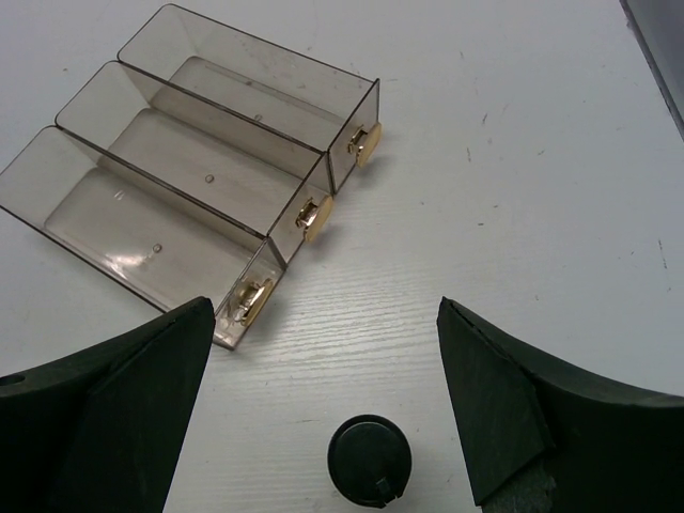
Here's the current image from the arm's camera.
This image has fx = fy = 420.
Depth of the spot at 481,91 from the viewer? It's 401 mm away.
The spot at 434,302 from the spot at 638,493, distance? 278 mm
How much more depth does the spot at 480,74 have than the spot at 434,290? Close to 73 mm.
